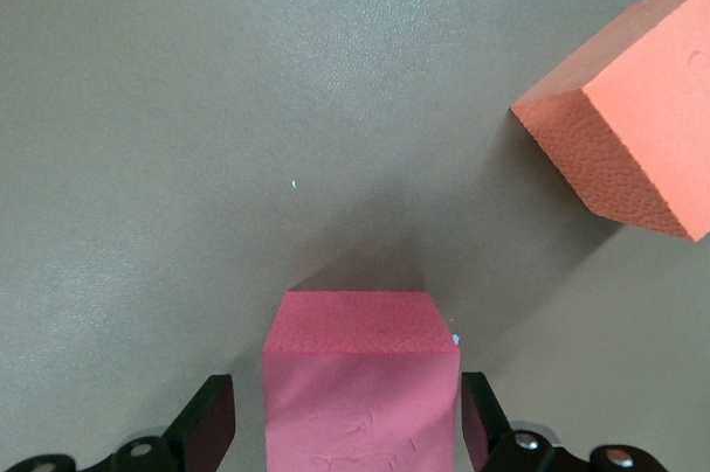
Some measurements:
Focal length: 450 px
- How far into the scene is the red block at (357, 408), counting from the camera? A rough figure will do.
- 5 inches
